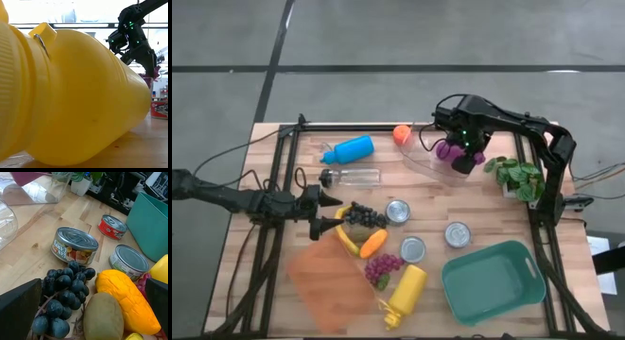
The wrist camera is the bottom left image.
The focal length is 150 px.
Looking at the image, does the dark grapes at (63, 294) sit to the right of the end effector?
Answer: No.
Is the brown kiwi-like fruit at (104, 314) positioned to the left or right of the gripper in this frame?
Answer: right
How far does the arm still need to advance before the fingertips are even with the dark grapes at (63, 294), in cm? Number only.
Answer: 5.8
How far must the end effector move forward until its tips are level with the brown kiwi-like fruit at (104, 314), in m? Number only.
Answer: 0.046
